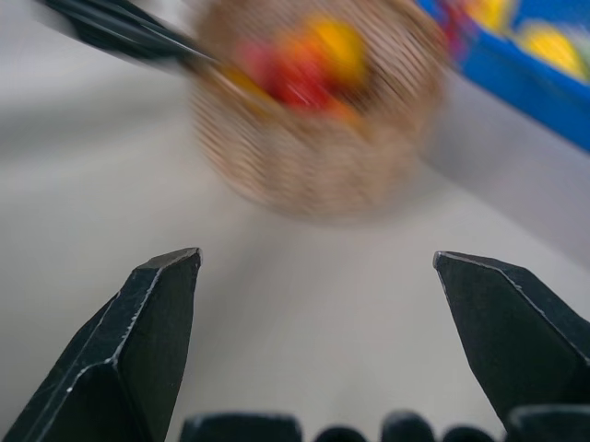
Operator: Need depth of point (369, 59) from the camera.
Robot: roughly 0.342 meters
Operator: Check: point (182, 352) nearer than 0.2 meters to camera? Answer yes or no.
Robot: yes
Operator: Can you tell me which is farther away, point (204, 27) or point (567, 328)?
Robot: point (204, 27)
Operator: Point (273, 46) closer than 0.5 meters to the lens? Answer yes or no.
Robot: yes
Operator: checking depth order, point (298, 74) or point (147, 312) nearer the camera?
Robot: point (147, 312)
